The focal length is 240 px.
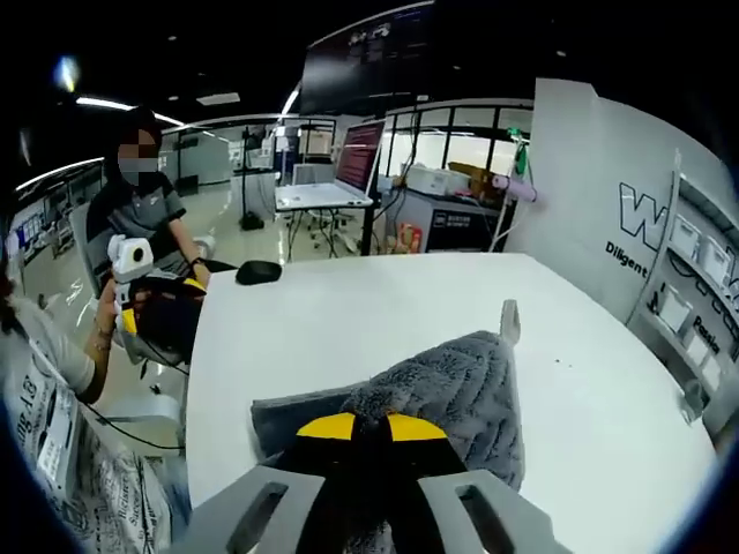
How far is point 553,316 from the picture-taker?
503 millimetres

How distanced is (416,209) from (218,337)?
2.102 metres

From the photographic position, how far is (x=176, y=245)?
2.272 ft

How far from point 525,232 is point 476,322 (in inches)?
90.64

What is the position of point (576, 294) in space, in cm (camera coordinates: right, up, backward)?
(76.4, 0.9, -66.4)

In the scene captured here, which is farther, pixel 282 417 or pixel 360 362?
pixel 360 362

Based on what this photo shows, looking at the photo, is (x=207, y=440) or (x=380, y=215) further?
(x=380, y=215)

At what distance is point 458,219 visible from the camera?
2124 mm

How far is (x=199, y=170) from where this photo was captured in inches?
162.42

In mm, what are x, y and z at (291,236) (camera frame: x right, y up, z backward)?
(-979, 761, -2851)

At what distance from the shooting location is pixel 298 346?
337 millimetres

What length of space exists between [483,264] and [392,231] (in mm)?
1799

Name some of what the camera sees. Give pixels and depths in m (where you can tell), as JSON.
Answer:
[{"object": "small tag", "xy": [508, 320]}, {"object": "seated person", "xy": [146, 203]}, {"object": "stand", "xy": [367, 229], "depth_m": 0.840}, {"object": "towel", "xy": [455, 387], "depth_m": 0.113}]

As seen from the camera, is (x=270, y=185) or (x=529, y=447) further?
(x=270, y=185)

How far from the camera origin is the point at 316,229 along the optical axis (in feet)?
10.195

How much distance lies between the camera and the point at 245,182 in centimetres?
273.2

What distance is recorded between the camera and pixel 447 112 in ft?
10.846

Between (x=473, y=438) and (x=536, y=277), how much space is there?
818mm
